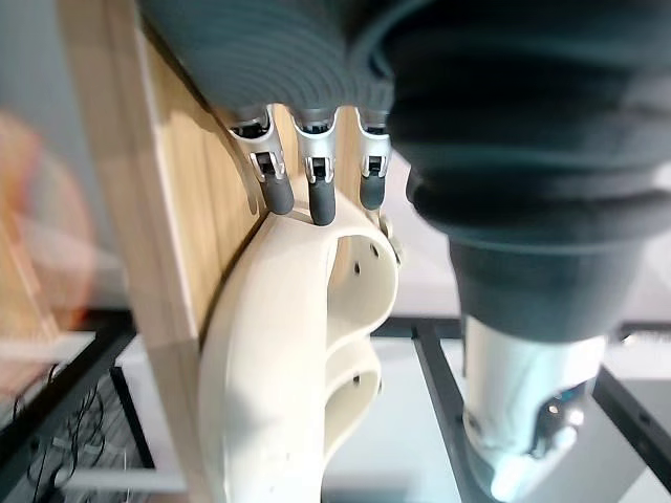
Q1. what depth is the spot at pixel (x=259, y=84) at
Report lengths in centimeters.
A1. 6.5 centimeters

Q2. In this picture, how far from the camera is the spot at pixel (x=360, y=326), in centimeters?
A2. 21.5 centimeters

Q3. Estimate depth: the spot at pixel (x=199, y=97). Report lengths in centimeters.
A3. 7.6 centimeters

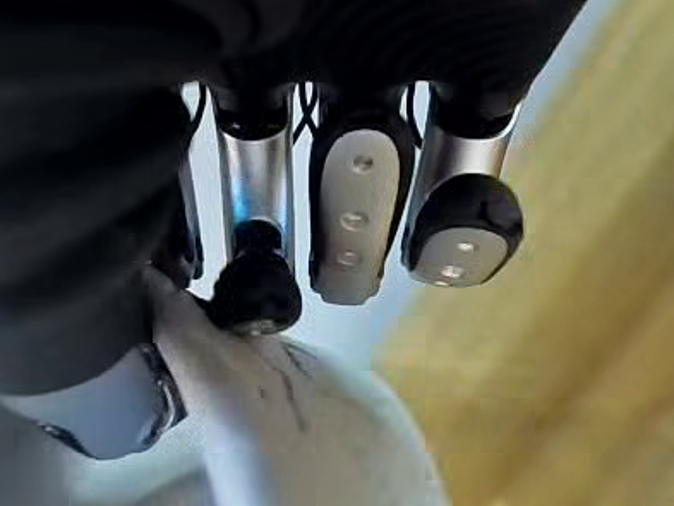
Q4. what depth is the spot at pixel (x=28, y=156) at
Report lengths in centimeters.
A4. 4.9 centimeters

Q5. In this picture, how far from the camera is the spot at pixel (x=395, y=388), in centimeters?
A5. 19.8 centimeters

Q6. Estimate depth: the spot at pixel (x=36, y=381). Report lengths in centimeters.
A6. 6.8 centimeters

